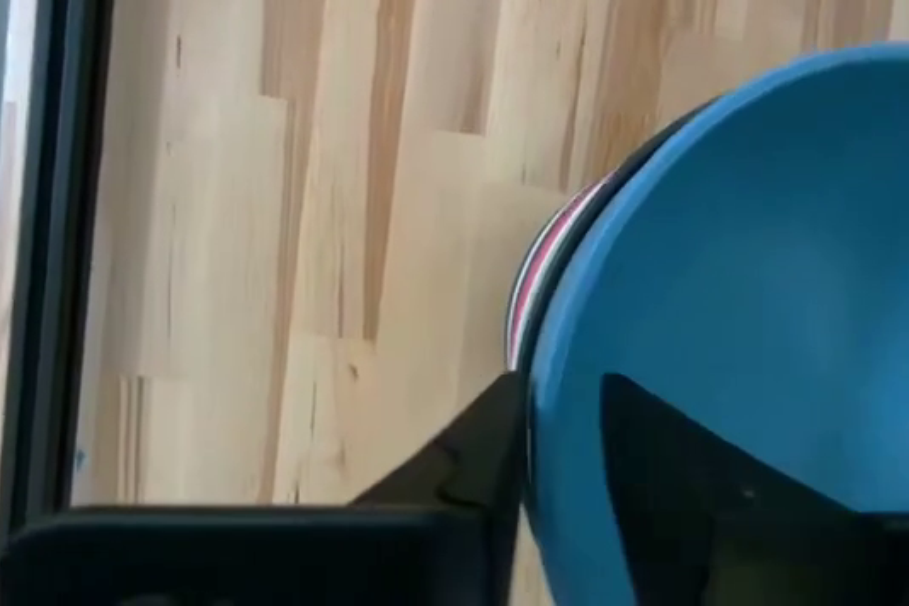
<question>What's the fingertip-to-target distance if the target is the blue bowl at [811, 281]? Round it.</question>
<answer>9 cm</answer>
